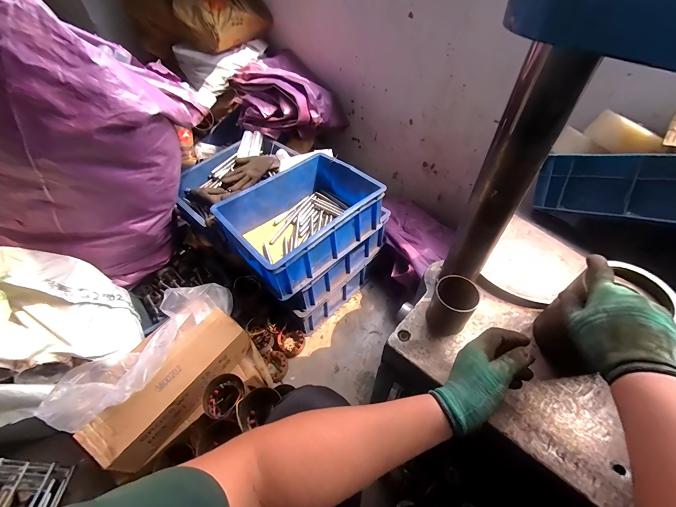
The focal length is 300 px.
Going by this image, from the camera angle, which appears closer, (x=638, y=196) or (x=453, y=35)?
(x=638, y=196)

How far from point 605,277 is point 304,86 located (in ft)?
3.164

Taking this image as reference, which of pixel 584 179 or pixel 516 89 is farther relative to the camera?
pixel 584 179

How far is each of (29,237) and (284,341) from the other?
2.401 ft

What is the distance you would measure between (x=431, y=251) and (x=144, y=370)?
0.813m

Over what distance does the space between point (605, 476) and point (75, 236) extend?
3.736 feet

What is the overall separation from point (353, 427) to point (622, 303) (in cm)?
34.6

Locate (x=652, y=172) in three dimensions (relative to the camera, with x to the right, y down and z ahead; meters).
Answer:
(0.554, -0.143, 0.523)

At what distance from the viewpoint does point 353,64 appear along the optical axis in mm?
1084

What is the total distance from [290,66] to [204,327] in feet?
3.476

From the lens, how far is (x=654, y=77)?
0.648m

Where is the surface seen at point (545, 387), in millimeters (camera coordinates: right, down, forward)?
(324, 210, 463)

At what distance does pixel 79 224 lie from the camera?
0.730 metres

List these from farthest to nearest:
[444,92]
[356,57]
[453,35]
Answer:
[356,57] > [444,92] > [453,35]

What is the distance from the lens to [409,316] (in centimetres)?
55.1

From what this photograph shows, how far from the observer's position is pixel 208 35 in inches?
41.37

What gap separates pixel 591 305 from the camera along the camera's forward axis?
1.199ft

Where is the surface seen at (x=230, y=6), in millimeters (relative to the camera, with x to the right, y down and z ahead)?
(-392, -899, 1080)

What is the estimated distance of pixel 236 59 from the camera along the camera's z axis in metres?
1.164

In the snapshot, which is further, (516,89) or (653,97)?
(653,97)

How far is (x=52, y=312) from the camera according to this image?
65.7cm

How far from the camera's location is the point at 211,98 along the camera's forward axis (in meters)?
0.921

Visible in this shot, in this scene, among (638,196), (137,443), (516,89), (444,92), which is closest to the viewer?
(516,89)
